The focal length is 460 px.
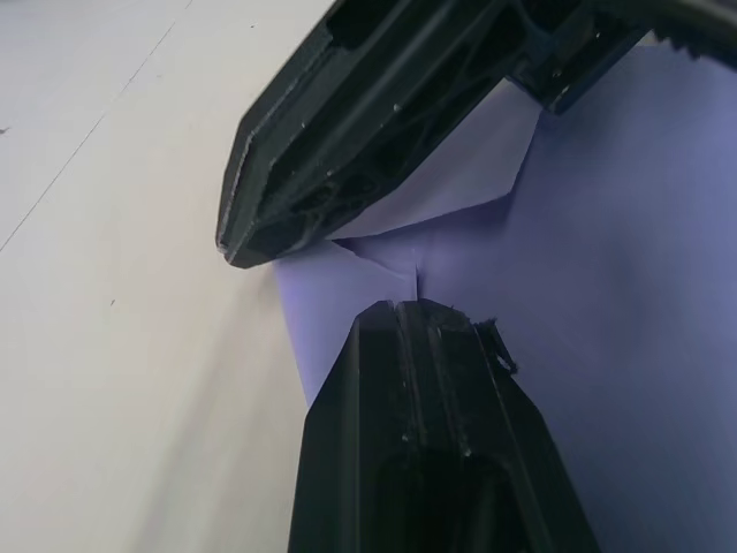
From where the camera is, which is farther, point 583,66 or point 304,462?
point 583,66

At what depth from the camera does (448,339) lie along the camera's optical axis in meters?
0.07

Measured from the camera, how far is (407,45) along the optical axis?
7.0cm

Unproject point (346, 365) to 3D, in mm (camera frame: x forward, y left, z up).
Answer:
(70, 4, -14)

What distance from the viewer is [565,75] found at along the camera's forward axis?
90 millimetres

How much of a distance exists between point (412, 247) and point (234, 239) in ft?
0.13

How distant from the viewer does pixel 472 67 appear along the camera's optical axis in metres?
0.07

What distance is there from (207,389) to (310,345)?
2.8 cm

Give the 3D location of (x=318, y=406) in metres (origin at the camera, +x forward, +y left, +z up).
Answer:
(0.066, 0.007, -0.019)

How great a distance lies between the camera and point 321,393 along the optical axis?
0.222 feet

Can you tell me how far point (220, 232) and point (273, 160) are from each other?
0.02m

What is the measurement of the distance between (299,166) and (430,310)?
0.113ft

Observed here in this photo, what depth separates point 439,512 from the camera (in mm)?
54

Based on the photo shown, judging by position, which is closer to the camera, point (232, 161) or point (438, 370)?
point (438, 370)

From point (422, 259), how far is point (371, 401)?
0.05 meters

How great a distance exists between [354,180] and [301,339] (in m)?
0.04

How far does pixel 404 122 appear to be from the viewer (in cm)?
7.6

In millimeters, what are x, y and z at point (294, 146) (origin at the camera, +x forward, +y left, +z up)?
(80, 13, 23)

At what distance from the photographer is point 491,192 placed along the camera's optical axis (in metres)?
0.10

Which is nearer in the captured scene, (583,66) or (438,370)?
(438,370)

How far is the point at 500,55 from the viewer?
0.255 feet
